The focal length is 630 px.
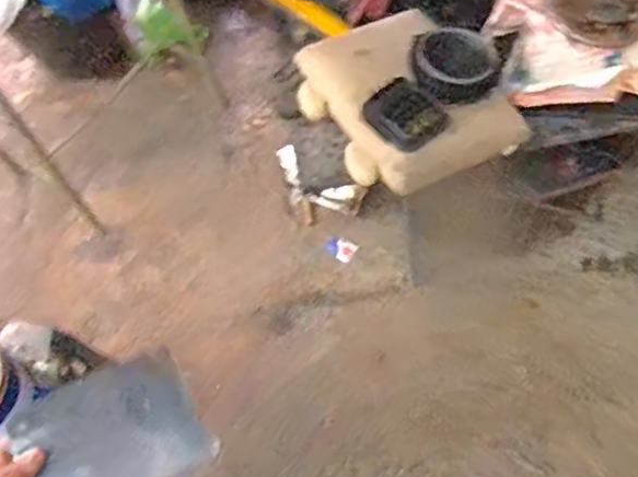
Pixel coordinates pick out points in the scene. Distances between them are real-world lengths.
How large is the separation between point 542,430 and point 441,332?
0.354 m

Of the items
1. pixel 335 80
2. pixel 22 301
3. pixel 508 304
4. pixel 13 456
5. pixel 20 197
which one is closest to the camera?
pixel 13 456

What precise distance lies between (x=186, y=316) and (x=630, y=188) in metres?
1.269

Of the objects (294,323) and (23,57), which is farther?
(23,57)

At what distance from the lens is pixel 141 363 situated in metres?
0.499

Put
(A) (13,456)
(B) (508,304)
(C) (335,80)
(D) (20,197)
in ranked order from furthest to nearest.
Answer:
(D) (20,197) > (B) (508,304) > (C) (335,80) > (A) (13,456)

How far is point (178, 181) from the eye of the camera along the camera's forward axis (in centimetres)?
195.2

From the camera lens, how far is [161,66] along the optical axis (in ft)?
6.847

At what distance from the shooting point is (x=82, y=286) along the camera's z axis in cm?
179.7

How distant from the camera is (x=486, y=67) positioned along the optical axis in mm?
1246

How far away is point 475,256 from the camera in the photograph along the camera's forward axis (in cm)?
163.9

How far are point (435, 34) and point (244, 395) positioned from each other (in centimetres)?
98.7

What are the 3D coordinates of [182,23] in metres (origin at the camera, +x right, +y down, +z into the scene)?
(-0.425, -0.674, 2.148)

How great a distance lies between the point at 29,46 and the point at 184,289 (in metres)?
0.987

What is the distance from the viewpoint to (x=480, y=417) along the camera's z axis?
1426mm

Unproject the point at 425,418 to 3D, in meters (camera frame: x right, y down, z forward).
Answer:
(0.259, 0.438, 1.477)

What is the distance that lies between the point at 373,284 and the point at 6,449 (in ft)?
4.196

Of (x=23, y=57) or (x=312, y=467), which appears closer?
(x=312, y=467)

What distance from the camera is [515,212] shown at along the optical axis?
64.30 inches

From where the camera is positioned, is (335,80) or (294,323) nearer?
(335,80)

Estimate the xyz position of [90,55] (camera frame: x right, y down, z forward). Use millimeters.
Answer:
(-706, -564, 2135)

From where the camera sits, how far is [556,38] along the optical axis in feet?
4.008

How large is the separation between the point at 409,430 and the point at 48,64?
161.0 centimetres
